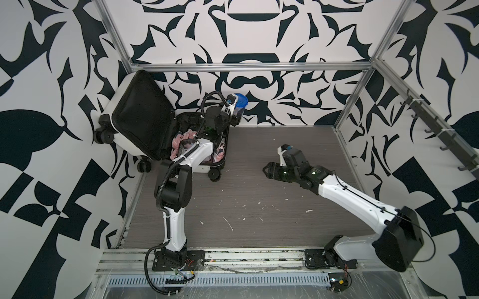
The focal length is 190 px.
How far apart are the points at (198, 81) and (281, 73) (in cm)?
45.5
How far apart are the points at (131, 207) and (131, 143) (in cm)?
35.6
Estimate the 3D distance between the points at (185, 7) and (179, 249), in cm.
93.4
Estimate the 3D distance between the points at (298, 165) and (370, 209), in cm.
22.5
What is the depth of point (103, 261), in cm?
76.8
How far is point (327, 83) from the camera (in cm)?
105.8
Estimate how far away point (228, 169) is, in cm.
103.7
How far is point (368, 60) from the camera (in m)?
0.948
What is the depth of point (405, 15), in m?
0.774
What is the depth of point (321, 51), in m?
0.925
